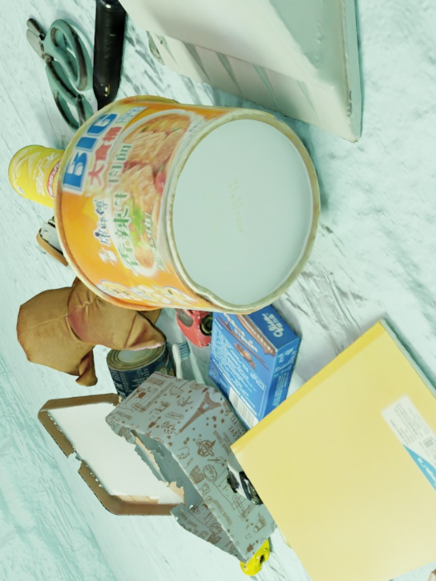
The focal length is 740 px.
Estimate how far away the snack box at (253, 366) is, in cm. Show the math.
Endpoints: (254, 311), (253, 425)
Real span ≈ 10.1 cm
Span in pixels = √((254 − 253)² + (425 − 311)²) = 114 px
Distance from the camera = focal length × real span / span in pixels = 740 × 10.1 / 114 = 65.6 cm
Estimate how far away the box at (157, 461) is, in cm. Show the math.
Endpoints: (38, 413), (275, 521)
Real span ≈ 28.5 cm
Span in pixels = √((275 − 38)² + (521 − 413)²) = 260 px
Distance from the camera = focal length × real span / span in pixels = 740 × 28.5 / 260 = 81.1 cm
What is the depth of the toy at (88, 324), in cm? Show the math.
Endpoints: (37, 294), (165, 343)
Real span ≈ 15.2 cm
Span in pixels = √((165 − 37)² + (343 − 294)²) = 137 px
Distance from the camera = focal length × real span / span in pixels = 740 × 15.2 / 137 = 82.1 cm
